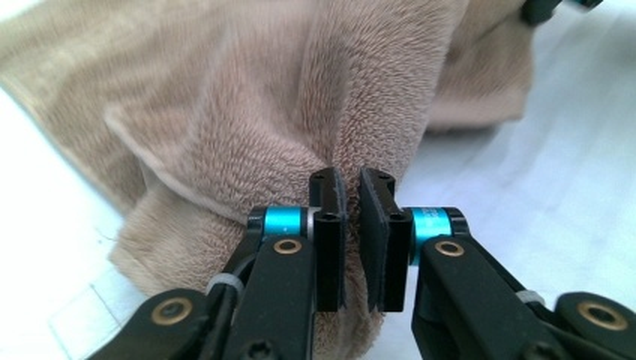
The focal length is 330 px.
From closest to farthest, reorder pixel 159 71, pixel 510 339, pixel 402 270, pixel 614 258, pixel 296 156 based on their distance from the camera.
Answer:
pixel 510 339
pixel 402 270
pixel 296 156
pixel 614 258
pixel 159 71

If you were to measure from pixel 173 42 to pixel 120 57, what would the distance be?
0.037 m

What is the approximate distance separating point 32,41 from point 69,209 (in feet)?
0.514

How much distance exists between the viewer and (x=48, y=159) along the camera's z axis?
0.180 meters

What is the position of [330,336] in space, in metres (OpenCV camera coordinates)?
(0.004, 0.047, 0.097)

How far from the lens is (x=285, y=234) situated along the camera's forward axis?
82mm

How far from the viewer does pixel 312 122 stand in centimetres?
14.5

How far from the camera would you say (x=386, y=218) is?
8.0 cm

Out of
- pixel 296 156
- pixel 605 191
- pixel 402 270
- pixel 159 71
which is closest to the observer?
pixel 402 270

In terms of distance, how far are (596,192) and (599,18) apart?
18.7 cm

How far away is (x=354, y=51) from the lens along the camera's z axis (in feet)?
0.429

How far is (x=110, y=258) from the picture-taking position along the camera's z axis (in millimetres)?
142

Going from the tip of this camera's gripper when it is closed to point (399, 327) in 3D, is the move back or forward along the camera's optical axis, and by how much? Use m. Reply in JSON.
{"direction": "forward", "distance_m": 0.025}

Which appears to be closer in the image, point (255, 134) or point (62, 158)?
point (255, 134)

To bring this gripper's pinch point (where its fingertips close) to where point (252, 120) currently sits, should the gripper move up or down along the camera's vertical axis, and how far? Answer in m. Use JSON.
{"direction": "up", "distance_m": 0.032}

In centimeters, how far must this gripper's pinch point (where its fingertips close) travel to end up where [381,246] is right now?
3.5

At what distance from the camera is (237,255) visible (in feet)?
0.241

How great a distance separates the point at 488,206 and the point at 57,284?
0.693 ft

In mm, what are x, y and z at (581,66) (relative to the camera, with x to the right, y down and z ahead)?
(192, -83, 235)

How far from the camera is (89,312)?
0.139 m

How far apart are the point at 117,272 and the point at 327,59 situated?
0.134 metres

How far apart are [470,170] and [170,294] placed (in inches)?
6.69

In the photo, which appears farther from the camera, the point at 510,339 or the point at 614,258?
the point at 614,258

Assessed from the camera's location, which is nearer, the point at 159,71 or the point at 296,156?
the point at 296,156

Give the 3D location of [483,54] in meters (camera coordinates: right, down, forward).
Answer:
(0.099, -0.075, 0.193)

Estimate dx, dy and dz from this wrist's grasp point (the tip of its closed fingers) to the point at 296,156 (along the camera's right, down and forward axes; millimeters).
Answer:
(-18, -17, 16)

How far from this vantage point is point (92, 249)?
0.504ft
